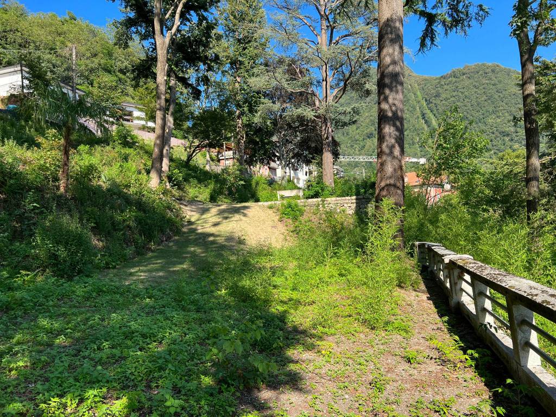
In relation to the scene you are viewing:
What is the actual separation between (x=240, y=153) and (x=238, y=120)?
10.9 feet

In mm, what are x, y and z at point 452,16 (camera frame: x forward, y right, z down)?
(10633, 5698, -6283)

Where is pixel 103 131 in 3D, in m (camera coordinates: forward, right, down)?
(10.43, -5.57, -2.46)

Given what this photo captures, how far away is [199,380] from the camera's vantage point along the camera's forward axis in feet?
10.2

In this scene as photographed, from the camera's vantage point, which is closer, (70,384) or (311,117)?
(70,384)

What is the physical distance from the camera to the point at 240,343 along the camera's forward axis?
9.60 ft

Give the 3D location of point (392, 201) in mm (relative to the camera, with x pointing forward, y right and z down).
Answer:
(7242, 2553, -163)

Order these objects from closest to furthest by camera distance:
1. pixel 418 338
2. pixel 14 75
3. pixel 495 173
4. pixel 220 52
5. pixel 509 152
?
pixel 418 338
pixel 495 173
pixel 220 52
pixel 14 75
pixel 509 152

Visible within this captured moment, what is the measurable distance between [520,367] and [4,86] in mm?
44507

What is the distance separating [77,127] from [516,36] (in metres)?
13.5

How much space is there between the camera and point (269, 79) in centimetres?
2062

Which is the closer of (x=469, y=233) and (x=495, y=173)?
(x=469, y=233)

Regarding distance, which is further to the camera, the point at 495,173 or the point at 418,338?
the point at 495,173

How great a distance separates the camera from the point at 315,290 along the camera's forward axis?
6086mm

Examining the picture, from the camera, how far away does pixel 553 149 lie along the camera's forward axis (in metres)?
20.0

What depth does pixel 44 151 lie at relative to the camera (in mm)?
9828

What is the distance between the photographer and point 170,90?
20641 millimetres

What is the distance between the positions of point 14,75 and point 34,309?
39.2m

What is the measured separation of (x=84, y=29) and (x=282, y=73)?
213 ft

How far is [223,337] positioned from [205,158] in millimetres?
39837

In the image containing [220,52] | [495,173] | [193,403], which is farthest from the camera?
[220,52]

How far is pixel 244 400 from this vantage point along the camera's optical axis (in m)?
2.96

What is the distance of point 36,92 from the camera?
848 centimetres
